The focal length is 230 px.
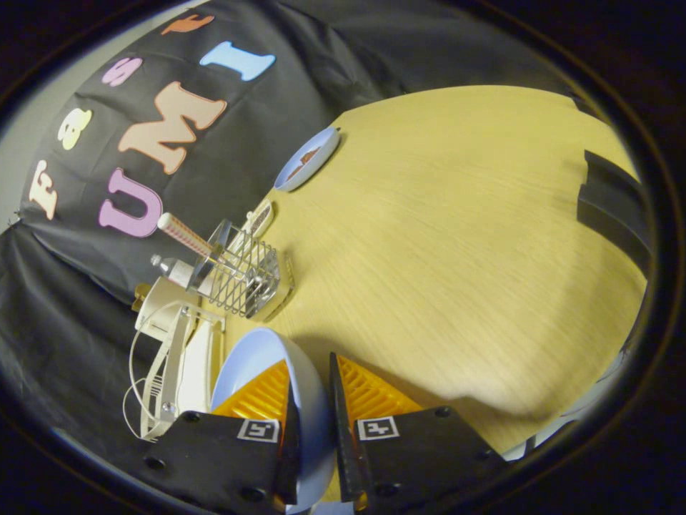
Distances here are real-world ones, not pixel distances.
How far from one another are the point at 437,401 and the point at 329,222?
243 mm

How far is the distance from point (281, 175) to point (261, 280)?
404 millimetres

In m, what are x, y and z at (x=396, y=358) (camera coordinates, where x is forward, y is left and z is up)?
(0.130, -0.035, -0.071)

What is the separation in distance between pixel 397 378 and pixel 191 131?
36.38 inches

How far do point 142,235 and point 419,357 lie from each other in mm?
1026

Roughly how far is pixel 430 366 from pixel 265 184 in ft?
2.71

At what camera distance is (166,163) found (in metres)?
0.60

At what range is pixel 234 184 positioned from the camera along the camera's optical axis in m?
0.74

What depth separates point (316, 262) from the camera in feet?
0.84

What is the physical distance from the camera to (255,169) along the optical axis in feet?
2.39

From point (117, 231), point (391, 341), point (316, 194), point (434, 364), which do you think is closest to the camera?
point (434, 364)

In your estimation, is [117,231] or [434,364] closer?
[434,364]

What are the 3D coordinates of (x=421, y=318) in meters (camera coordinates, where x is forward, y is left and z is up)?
(0.137, -0.051, -0.043)

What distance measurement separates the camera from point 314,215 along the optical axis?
32.5 centimetres

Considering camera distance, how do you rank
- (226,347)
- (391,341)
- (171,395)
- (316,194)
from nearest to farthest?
1. (391,341)
2. (171,395)
3. (226,347)
4. (316,194)

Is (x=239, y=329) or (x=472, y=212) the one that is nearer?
(x=472, y=212)

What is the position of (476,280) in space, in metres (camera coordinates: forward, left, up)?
(0.127, -0.083, -0.015)

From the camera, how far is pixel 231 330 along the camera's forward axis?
323 mm

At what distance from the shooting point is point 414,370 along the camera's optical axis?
0.12m

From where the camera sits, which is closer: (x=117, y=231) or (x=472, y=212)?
(x=472, y=212)

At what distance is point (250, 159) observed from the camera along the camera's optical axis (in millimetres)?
704

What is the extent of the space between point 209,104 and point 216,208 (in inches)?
18.22

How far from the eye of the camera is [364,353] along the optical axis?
0.15 m
